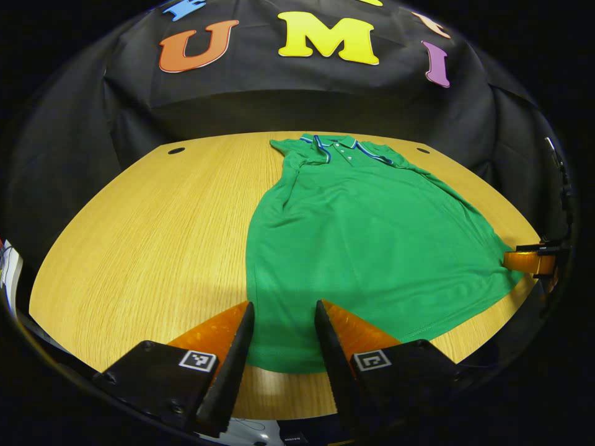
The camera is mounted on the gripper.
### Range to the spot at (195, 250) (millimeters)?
roughly 187 mm

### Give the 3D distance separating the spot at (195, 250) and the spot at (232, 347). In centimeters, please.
roughly 13.6 cm

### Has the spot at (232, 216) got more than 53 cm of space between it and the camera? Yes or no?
no

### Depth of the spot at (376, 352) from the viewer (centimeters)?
roughly 6.7 cm

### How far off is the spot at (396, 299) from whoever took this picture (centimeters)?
roughly 14.8 cm

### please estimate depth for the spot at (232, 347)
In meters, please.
roughly 0.080 m

